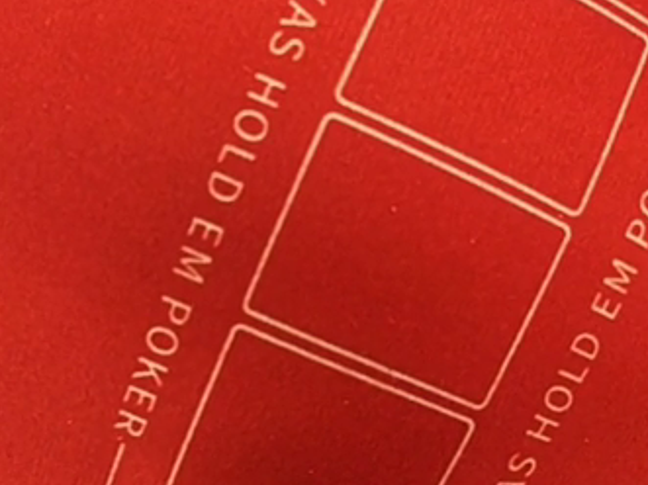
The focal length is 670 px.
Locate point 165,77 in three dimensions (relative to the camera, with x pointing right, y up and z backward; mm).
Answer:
(-25, 27, -103)

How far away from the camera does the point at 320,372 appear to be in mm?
109

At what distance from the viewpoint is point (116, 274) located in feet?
0.349

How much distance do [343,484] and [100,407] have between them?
1.76 inches

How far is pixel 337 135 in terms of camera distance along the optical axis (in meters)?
0.105

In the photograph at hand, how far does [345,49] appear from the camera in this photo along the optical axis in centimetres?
10.3

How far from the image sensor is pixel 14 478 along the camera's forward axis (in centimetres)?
11.0

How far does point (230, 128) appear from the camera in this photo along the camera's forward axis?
104 millimetres

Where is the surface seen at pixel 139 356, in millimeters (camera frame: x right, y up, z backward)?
(-31, -19, -108)

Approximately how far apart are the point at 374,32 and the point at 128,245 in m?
0.052

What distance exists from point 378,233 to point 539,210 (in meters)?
0.027

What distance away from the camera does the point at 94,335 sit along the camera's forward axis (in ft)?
0.353

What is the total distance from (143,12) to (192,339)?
5.4 cm

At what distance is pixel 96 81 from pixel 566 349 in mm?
91

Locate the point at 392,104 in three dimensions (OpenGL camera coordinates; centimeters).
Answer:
(1.1, 2.2, -10.4)

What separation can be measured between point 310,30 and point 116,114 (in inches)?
1.33

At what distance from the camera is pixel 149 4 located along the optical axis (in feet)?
0.333

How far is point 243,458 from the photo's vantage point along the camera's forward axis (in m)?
0.111
